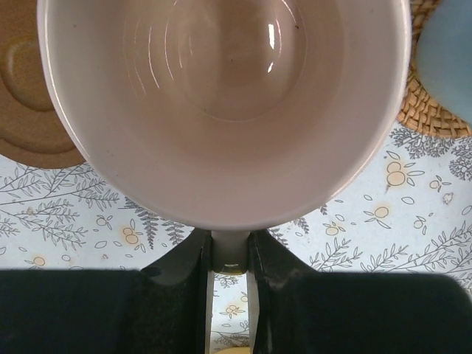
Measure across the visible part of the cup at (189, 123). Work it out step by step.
Actual span ≈ 9.6 cm
Edge pixels: (63, 123), (392, 123)
Apparent span = 392 - 63 = 329 px
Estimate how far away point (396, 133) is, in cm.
16.8
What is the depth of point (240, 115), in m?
0.154
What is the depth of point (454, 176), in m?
0.175
